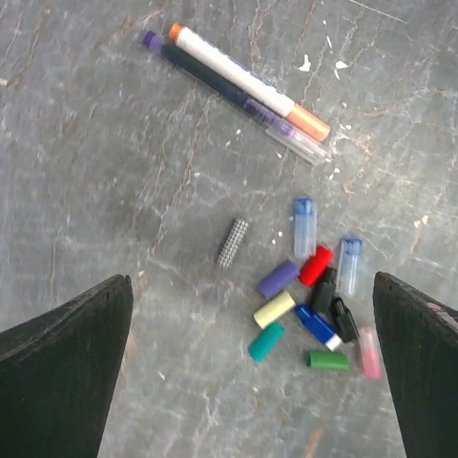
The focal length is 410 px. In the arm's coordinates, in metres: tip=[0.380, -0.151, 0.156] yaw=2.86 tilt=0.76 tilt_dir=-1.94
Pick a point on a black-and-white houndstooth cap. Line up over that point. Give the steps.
Black-and-white houndstooth cap: pixel (232, 243)
Where the gripper would land: (235, 231)
Offset right in the image ≈ -0.003 m
Offset up in the image ≈ -0.009 m
Image right, in the arm's axes = (cos(yaw), sin(yaw)) = (cos(2.86), sin(2.86)) = (-0.961, 0.278)
Image up, in the arm's axes = (-sin(yaw), cos(yaw)) = (-0.278, -0.961)
Move = offset right × image right + offset up × image up = -0.003 × (-0.961, 0.278) + (-0.009) × (-0.278, -0.961) = (0.005, 0.008) m
Target = tip + move = (0.380, -0.151) + (0.005, 0.008) = (0.385, -0.143) m
Length of the move = √(0.005² + 0.008²) = 0.009 m
Lined up to begin with (within 0.02 m)? 0.009 < 0.02, so yes
